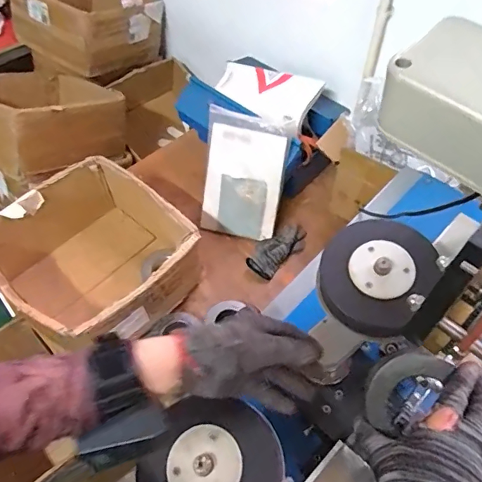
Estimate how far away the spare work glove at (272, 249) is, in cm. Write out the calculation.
Edges: (252, 271), (300, 225)
Real size ≈ 15.1 cm
Size in the image = √((300 − 252)² + (271 − 225)²) = 66 px
Focal length ≈ 450 px
Depth = focal length × real size / size in the image = 450 × 15.1 / 66 = 103.0 cm
